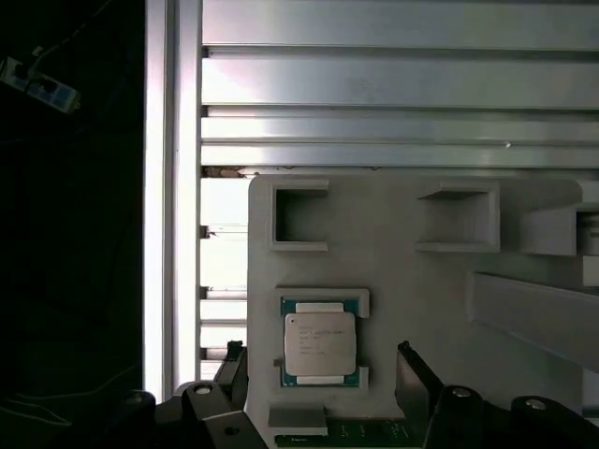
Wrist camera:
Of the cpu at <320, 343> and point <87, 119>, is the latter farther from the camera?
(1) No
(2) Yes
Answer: 2
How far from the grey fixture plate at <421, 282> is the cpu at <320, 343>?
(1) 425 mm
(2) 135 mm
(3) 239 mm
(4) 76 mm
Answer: 4
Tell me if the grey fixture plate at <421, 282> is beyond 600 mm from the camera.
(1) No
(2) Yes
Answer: 1
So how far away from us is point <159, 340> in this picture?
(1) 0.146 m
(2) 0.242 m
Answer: 2
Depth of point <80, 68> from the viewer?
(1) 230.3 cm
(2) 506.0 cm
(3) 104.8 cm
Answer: 3
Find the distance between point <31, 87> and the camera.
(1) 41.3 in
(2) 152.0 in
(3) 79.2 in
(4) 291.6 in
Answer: 1
